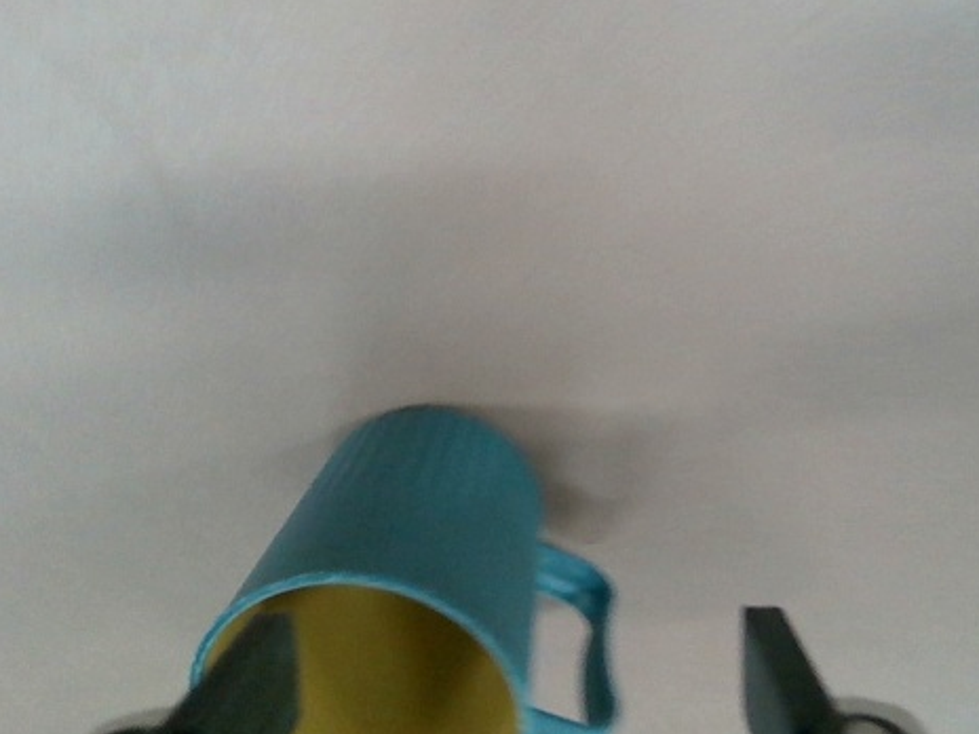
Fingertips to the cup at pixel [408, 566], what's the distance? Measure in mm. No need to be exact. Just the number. 34
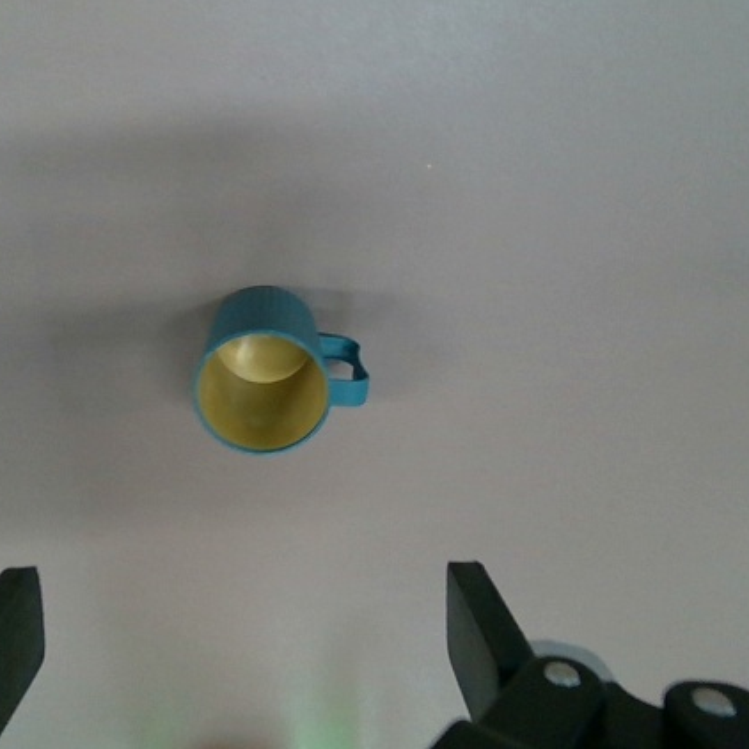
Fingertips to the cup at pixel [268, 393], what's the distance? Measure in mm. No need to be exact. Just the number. 331
